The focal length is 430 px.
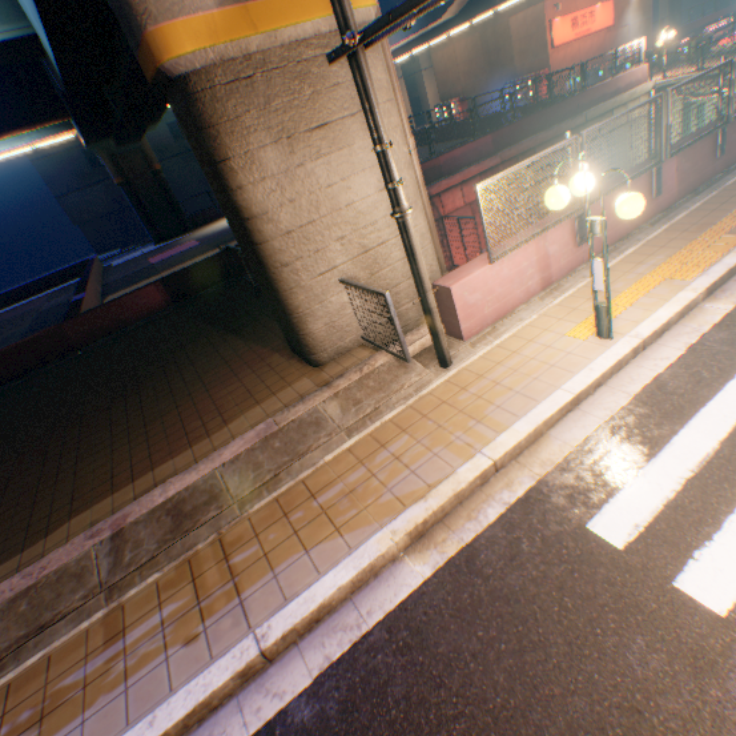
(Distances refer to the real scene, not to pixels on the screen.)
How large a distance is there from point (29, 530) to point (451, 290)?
690cm

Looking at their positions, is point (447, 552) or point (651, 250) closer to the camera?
point (447, 552)

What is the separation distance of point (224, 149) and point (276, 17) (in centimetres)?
177

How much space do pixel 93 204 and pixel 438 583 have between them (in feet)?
152

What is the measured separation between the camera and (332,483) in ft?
17.0

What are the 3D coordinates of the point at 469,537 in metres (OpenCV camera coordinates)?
(1.01, 1.66, 4.20)

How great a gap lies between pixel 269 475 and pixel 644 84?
28812mm

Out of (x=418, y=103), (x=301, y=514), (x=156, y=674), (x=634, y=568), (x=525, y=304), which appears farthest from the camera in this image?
(x=418, y=103)

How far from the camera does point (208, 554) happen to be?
4.93 meters

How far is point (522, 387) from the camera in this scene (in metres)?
5.45

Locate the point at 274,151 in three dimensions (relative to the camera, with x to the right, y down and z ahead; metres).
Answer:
(-1.29, -3.04, 5.96)

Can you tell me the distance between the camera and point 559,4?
27.6 meters

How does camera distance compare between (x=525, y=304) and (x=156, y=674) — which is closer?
(x=156, y=674)

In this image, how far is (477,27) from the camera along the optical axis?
31.6 meters

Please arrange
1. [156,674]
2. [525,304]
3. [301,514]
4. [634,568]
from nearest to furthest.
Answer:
1. [634,568]
2. [156,674]
3. [301,514]
4. [525,304]

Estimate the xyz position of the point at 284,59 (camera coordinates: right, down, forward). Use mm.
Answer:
(-1112, -4140, 5664)

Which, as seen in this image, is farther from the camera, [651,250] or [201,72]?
[651,250]

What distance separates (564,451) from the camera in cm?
463

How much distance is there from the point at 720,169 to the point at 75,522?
45.4ft

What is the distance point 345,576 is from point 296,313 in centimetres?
414

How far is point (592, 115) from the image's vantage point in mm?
20746

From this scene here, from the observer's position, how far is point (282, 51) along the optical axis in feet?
18.5

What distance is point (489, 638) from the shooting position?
135 inches
